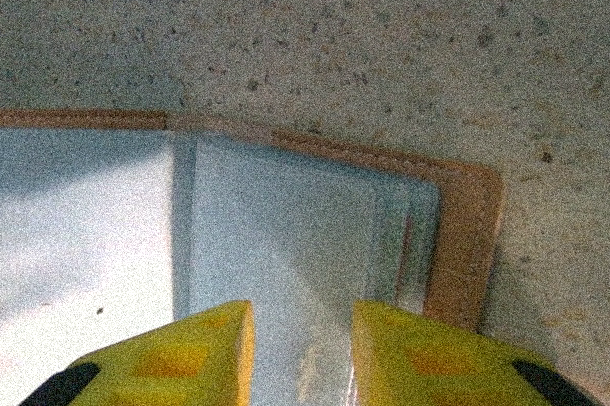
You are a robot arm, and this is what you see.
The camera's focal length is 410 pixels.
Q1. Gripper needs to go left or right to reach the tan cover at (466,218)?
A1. Right, that's it.

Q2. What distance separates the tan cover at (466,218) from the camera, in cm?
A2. Depth: 9.0cm.

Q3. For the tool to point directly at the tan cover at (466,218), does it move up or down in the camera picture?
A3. Looks like up.

